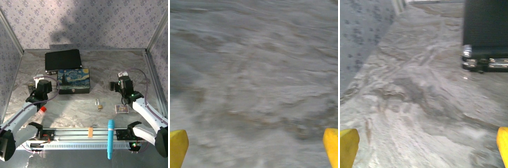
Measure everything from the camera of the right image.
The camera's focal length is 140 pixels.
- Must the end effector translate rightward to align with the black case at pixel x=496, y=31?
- yep
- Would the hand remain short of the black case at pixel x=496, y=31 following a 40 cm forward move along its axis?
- nope
